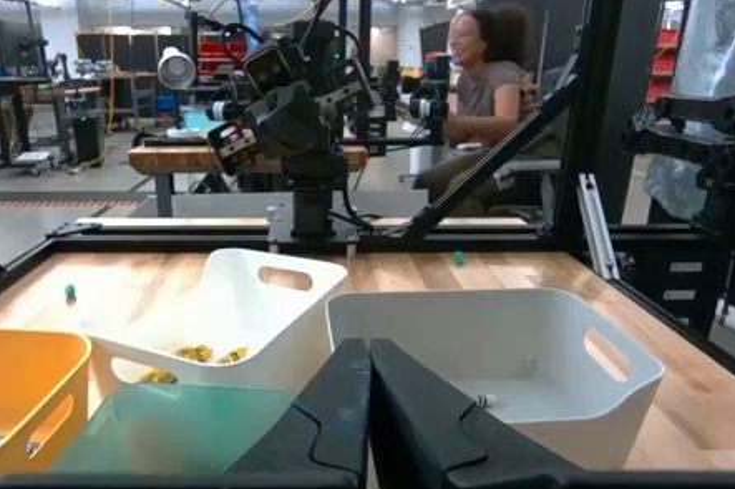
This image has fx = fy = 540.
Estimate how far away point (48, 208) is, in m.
3.869
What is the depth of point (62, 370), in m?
0.366
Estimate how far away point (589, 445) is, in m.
0.317
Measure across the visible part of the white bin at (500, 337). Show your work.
Actual span ~ 17.9 cm
Edges: (402, 293), (644, 414)
Span in the image = sqrt((644 - 402)**2 + (414 - 293)**2) = 271 px
